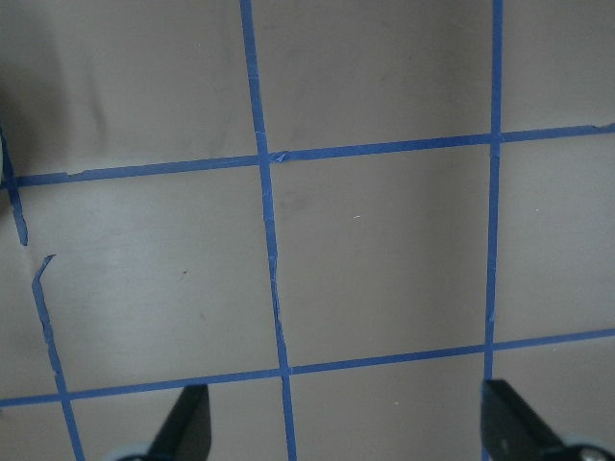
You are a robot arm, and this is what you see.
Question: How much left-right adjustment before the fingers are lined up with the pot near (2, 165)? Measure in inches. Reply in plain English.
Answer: Laterally, the pot near (2, 165) lies away from the gripper tips by 12.1 in to the left.

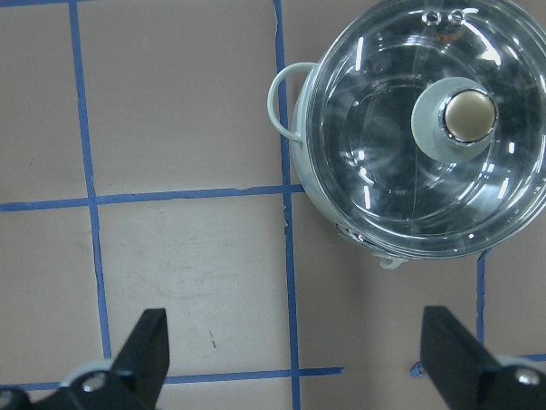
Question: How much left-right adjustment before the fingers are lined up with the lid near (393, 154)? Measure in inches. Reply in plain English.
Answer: Laterally, the lid near (393, 154) lies away from the gripper tips by 4.6 in to the right.

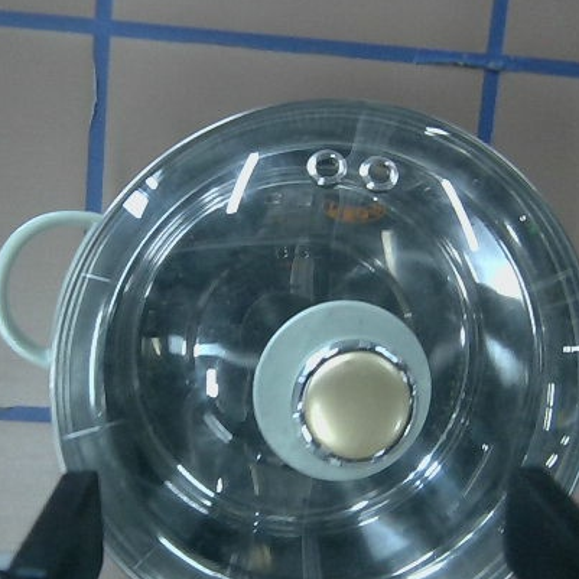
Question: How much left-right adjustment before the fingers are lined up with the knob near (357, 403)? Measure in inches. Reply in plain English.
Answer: Laterally, the knob near (357, 403) lies away from the gripper tips by 0.9 in to the right.

